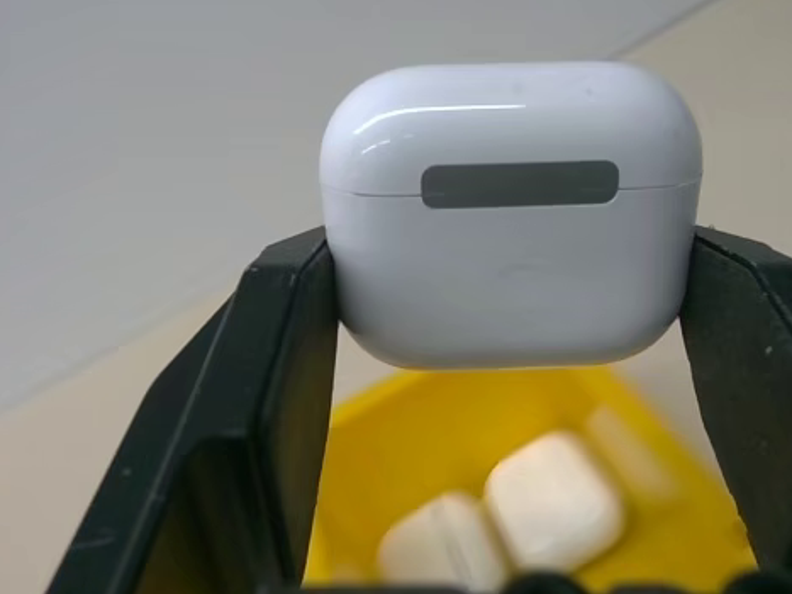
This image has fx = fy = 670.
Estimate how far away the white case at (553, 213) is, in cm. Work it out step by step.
True size ≈ 4.9 cm
Edge pixels: (324, 220), (695, 210)
Size in the image = sqrt((695 - 324)^2 + (220 - 210)^2) = 371 px
Distance = focal length * true size / size in the image = 670 * 4.9 / 371 = 8.8 cm
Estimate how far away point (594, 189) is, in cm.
8.4
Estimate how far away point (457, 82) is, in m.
0.09
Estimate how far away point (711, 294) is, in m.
0.08
